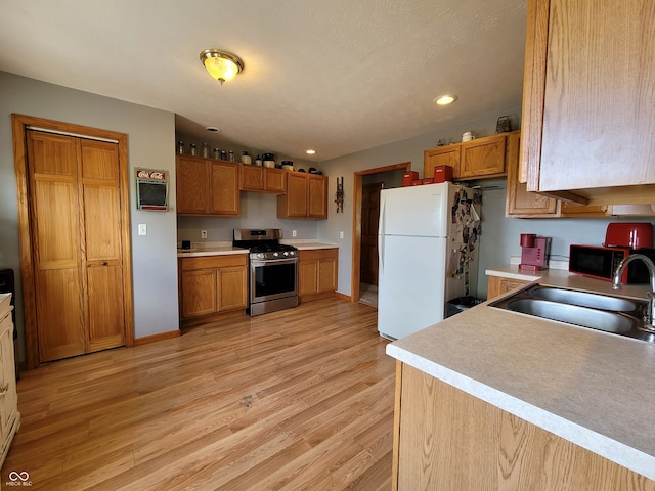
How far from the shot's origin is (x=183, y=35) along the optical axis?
164 centimetres

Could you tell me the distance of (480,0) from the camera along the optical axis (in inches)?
53.8

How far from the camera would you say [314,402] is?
1942mm

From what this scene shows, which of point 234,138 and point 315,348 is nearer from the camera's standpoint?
point 315,348

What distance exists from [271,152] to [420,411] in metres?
4.24

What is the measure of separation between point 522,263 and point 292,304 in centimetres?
285

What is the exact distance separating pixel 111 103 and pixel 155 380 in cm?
246

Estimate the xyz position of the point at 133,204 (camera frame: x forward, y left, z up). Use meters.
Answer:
(2.66, 1.88, 0.40)

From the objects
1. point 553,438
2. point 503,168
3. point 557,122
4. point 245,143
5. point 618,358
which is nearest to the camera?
point 557,122

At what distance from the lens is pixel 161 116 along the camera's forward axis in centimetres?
275

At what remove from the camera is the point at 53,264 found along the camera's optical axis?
7.77ft

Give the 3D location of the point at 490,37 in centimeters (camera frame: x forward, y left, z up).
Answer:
(162, -96, 123)

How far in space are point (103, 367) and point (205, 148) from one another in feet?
8.44

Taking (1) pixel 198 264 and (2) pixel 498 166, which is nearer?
(2) pixel 498 166

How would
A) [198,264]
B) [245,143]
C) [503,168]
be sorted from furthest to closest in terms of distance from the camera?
[245,143] > [198,264] > [503,168]

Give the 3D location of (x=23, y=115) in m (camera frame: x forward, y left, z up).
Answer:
(2.18, 2.42, 1.04)

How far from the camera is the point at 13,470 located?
54.7 inches

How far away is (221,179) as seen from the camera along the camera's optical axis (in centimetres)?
363

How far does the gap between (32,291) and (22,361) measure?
0.59m

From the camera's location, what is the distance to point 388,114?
2.75 meters

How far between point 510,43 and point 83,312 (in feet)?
12.9

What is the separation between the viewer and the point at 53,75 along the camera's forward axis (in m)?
2.13

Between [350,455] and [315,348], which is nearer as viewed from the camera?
[350,455]
